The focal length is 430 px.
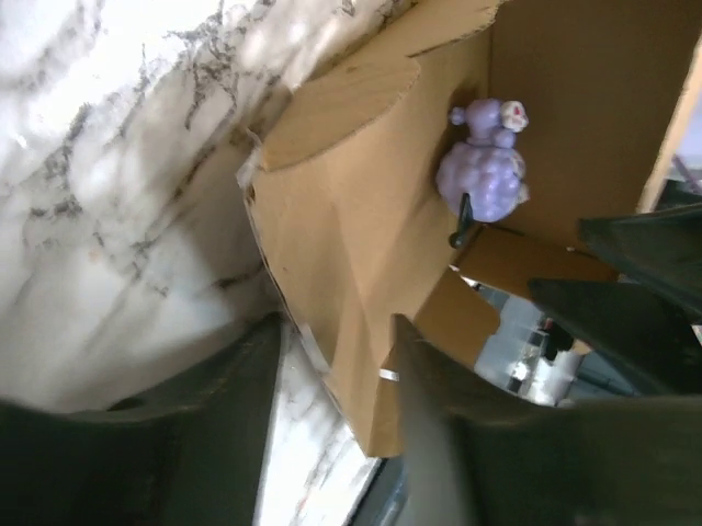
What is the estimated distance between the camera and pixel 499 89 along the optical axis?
224 mm

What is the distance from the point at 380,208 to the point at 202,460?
0.130 metres

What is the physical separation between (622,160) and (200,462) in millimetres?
219

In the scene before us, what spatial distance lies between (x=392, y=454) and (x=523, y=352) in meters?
0.726

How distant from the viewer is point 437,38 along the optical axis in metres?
0.112

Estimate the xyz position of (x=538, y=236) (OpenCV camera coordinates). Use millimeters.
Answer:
(121, -21, 281)

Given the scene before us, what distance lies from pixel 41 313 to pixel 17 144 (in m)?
0.034

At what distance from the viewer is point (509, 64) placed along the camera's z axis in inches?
8.26

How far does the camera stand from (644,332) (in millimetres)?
198

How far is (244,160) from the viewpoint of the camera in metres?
0.117

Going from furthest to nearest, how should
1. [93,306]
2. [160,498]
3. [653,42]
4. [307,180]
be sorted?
[653,42]
[307,180]
[93,306]
[160,498]

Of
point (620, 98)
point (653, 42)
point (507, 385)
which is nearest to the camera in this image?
point (653, 42)

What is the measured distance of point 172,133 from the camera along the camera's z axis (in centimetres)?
9.7

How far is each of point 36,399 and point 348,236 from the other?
0.111m

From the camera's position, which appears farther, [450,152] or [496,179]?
[450,152]

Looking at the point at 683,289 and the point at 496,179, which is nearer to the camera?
the point at 683,289

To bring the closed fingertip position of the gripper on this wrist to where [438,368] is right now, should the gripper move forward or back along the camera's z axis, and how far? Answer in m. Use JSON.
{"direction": "back", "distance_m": 0.055}

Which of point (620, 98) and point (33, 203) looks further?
point (620, 98)

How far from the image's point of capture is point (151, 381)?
11.7 centimetres

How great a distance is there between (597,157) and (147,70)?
0.206 meters

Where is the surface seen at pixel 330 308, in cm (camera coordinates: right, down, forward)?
(-0.9, 1.6, 17.0)

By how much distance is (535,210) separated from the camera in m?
0.265

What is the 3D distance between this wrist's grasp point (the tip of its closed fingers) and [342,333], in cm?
3.8

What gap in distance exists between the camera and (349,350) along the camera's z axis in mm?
196

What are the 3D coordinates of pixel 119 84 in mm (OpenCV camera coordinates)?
(-47, -36, 85)

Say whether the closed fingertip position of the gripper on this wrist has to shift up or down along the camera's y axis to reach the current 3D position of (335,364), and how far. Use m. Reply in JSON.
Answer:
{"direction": "down", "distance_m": 0.021}

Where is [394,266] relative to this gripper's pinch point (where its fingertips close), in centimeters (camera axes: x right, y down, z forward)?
(2.7, -1.9, 6.7)
